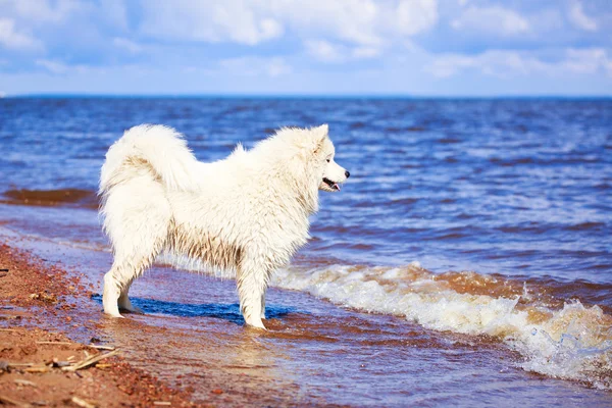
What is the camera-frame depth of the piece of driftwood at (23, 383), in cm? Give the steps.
Edges: (14, 381), (36, 384)
Physical size across the line of sight ≈ 15.1 cm
Size in pixels = √((36 - 14)² + (384 - 381)²) = 22 px
Focal length ≈ 680 px
Distance = focal length × physical size / size in pixels = 680 × 15.1 / 22 = 466.7 cm
